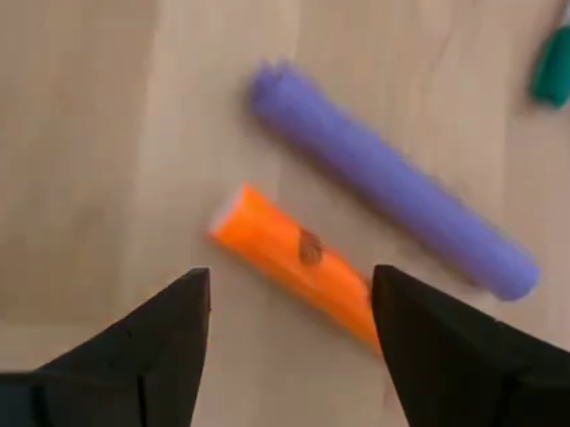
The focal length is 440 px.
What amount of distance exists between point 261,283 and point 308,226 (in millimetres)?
25

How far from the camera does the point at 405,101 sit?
16.6 cm

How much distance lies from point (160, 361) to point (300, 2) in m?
0.131

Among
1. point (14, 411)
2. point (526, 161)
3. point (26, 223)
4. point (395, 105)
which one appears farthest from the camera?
point (526, 161)

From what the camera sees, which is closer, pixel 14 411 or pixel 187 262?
pixel 14 411

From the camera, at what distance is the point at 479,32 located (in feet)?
0.605

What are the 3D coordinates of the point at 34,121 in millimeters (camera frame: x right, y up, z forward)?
(-69, 25, 113)

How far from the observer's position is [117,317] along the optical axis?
0.119m

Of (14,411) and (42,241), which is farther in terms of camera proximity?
(42,241)

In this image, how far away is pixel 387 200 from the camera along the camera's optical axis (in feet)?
0.466

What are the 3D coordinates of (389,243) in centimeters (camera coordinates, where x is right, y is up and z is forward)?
(3.7, -1.1, 15.9)

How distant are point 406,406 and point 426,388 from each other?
1.2 centimetres

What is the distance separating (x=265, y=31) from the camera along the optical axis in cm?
14.4

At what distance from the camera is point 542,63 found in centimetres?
19.3

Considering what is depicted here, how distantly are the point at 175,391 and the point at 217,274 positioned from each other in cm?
6.0

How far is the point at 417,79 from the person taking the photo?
16.9 cm

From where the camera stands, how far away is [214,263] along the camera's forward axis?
132mm

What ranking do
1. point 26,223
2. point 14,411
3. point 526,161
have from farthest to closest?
point 526,161
point 26,223
point 14,411

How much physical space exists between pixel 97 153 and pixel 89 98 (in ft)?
0.053

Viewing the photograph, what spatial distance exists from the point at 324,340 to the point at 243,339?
2.8 cm

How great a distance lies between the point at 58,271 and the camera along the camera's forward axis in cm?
11.3

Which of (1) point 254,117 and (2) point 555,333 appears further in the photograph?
(2) point 555,333

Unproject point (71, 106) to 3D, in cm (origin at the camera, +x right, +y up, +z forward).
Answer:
(-6.1, 3.0, 11.7)
